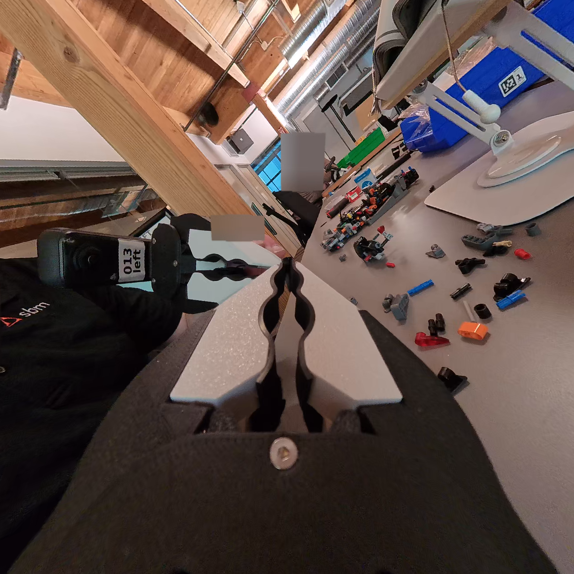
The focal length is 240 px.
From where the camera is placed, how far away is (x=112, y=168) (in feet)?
8.32

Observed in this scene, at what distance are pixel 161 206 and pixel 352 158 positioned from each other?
378.6 centimetres

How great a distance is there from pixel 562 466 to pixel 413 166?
2.376ft

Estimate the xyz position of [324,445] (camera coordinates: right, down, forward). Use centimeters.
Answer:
(0.8, 3.3, 5.1)

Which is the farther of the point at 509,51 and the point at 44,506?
the point at 509,51

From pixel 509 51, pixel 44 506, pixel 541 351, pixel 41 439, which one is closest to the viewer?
pixel 541 351

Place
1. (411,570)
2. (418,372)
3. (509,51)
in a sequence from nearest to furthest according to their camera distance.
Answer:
(411,570), (418,372), (509,51)

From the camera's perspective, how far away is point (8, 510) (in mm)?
184

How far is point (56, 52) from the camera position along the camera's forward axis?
71.6 cm

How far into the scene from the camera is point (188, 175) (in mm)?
813

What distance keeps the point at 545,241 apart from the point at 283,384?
265 millimetres

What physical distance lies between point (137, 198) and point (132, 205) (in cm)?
14.7

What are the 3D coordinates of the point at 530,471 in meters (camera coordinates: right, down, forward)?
(0.101, 0.076, 0.100)

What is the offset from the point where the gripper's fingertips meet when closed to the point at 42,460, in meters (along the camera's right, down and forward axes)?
(-0.212, 0.165, 0.055)

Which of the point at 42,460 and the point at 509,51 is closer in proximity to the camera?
the point at 42,460

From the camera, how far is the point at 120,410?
0.06 m

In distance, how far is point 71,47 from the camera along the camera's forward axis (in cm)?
70.2

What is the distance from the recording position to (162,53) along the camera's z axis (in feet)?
10.35

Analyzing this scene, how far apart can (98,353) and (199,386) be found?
323 mm

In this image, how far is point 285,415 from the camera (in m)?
0.23

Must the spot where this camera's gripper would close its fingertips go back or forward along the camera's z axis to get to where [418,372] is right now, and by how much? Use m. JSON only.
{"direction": "back", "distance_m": 0.081}

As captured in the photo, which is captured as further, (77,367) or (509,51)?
(509,51)

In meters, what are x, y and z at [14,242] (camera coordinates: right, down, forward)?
(-2.906, -0.480, 2.569)

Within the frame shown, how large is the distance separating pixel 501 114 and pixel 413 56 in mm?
402

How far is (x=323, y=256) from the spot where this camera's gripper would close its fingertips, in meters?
0.44

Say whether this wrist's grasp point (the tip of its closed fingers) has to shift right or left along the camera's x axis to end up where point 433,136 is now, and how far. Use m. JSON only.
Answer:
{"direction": "right", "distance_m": 0.321}

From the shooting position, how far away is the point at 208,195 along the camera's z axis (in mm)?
831
